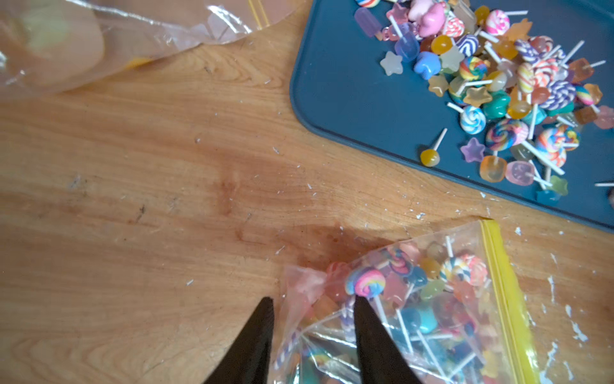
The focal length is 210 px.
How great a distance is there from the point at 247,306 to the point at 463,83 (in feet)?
0.832

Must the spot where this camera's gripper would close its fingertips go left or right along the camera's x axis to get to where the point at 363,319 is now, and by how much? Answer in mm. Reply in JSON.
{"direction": "right", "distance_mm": 19}

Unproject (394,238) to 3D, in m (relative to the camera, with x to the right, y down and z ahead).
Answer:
(0.072, 0.042, 0.185)

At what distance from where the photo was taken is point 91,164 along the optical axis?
157 mm

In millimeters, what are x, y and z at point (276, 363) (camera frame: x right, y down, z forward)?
(-23, 111, 143)

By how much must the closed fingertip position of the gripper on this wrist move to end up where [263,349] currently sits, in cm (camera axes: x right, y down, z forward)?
(-1.7, 0.6, -1.6)

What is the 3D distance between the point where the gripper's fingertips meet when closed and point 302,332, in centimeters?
5.9

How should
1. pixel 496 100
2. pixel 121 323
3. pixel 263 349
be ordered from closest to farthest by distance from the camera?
pixel 263 349 < pixel 121 323 < pixel 496 100

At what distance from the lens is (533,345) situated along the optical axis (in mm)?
189

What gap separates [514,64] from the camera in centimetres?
19.2

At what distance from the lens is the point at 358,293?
0.148 m

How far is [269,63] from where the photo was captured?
19.2 centimetres

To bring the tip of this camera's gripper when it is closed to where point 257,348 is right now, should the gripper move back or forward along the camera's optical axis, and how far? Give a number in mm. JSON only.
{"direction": "back", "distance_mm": 25}

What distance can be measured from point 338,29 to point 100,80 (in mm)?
205

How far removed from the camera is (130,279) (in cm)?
15.0

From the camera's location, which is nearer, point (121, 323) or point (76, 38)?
point (121, 323)

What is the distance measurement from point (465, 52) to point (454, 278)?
0.193 m

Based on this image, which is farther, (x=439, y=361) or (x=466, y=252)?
(x=466, y=252)

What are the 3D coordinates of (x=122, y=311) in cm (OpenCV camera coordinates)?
(-12.9, 8.0, 14.6)

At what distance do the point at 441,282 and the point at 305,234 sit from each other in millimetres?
120

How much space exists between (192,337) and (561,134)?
34.9 centimetres

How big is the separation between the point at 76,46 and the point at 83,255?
15.1 centimetres

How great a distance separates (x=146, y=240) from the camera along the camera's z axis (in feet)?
0.509

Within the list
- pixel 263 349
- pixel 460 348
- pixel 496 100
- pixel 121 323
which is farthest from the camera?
pixel 496 100

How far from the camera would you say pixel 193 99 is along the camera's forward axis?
6.94 inches

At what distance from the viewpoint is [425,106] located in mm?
205
